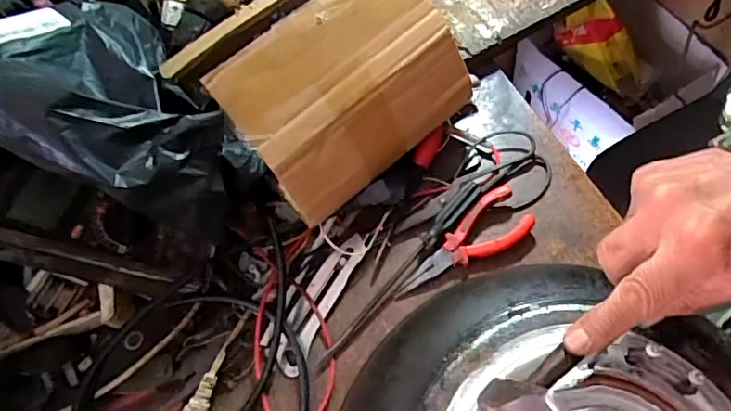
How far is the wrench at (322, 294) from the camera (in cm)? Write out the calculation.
Edges: (358, 234), (281, 371)
True size across the line of sight: about 14.3 cm
Size in the image = sqrt((358 - 281)^2 + (371 - 234)^2) = 157 px
Focal length: about 530 px
Depth = focal length * true size / size in the image = 530 * 14.3 / 157 = 48.3 cm
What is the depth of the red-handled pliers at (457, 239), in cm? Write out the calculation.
Edges: (398, 296), (535, 217)
True size across the line of sight: about 14.9 cm
Size in the image = sqrt((535 - 398)^2 + (296 - 217)^2) = 158 px
Depth = focal length * true size / size in the image = 530 * 14.9 / 158 = 50.0 cm
